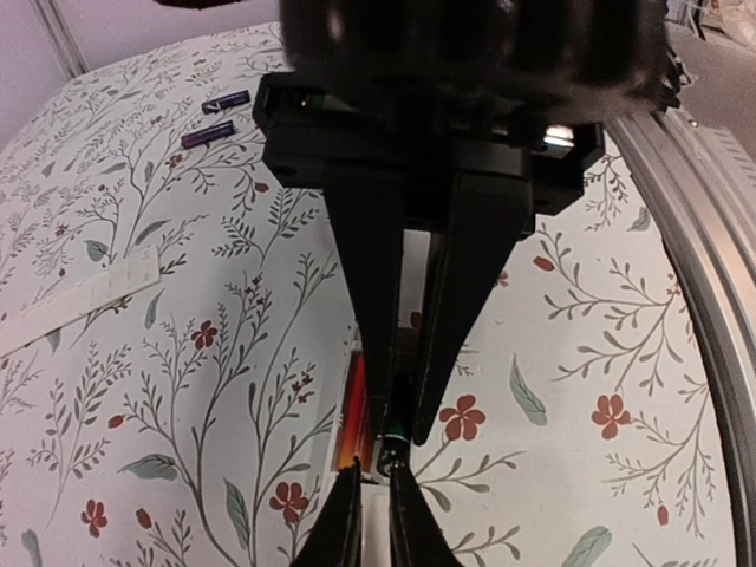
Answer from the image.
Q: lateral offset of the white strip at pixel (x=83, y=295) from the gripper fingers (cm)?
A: My estimate is 17.7 centimetres to the left.
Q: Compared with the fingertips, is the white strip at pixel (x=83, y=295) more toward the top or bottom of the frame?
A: The white strip at pixel (x=83, y=295) is nearer the top of the frame than the fingertips.
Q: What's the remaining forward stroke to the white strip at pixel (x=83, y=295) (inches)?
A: About 4.5 inches, forward only.
